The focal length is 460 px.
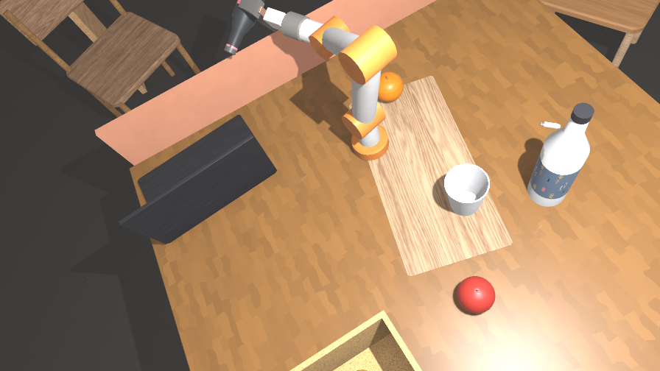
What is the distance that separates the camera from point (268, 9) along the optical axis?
109.4cm

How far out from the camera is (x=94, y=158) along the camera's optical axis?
2.501m

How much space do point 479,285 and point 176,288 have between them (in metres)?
0.683

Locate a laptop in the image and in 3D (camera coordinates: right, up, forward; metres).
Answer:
(202, 184), at (-0.279, 0.002, 0.999)

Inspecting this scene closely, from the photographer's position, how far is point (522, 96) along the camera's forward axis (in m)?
1.101

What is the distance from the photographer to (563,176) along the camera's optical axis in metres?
0.848

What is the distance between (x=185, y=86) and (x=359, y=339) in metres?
0.796

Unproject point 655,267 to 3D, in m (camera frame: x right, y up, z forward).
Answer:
(0.625, -0.158, 0.879)

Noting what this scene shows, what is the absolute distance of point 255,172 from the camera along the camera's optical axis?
1.097m

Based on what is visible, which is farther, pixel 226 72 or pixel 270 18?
pixel 226 72

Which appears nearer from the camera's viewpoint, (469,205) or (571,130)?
(571,130)

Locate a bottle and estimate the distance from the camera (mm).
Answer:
[561,159], 808 mm

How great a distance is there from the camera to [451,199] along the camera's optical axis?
37.02 inches

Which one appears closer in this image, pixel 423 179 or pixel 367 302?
pixel 367 302

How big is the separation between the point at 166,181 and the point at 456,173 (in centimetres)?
74.1

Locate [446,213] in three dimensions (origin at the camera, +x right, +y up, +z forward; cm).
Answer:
(25.9, -6.1, 101.6)

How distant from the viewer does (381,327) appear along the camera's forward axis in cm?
84.1

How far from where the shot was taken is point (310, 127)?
47.18 inches

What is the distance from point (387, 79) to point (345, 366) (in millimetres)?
668

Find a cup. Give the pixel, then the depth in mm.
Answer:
[466, 188], 1014 mm
